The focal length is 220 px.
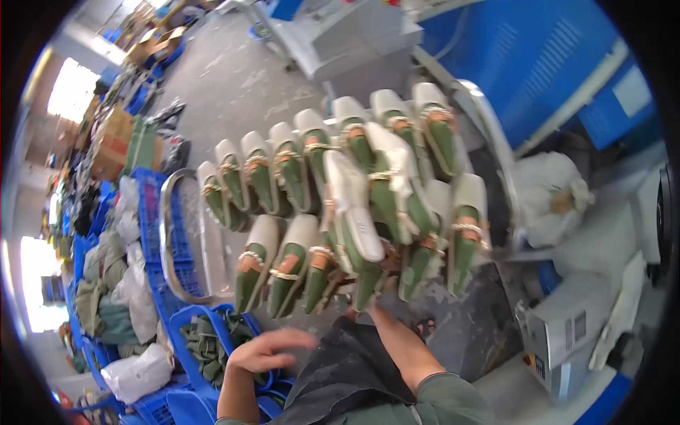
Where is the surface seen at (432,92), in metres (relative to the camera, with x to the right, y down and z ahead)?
(0.229, -0.315, 0.440)

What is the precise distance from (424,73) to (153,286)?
7.677ft

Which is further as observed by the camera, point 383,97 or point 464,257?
point 383,97

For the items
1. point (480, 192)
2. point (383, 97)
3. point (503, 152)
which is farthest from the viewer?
point (383, 97)

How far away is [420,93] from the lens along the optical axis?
456mm

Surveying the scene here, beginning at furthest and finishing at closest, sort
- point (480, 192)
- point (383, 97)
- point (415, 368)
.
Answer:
point (383, 97) → point (480, 192) → point (415, 368)

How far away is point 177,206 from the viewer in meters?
1.505

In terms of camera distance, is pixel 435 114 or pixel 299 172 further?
pixel 299 172

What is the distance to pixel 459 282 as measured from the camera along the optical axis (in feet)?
1.201

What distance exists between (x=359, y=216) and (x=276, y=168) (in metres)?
0.247

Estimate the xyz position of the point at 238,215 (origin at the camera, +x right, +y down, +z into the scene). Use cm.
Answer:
(-27.5, -1.0, 55.4)

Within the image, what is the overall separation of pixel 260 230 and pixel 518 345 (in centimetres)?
152.0

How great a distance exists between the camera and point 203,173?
0.566 metres

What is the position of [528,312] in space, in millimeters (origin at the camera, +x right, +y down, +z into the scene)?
(664, 327, 500)

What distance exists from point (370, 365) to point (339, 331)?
23.2 centimetres

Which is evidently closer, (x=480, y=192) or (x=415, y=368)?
(x=415, y=368)

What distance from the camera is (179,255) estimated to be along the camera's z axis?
4.334ft

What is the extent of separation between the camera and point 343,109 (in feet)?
1.626

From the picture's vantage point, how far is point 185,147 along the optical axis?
149.8 cm

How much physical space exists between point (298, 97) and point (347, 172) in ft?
4.093

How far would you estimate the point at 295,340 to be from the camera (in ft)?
1.011

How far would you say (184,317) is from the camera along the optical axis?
95.7cm

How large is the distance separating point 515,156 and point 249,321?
5.189ft
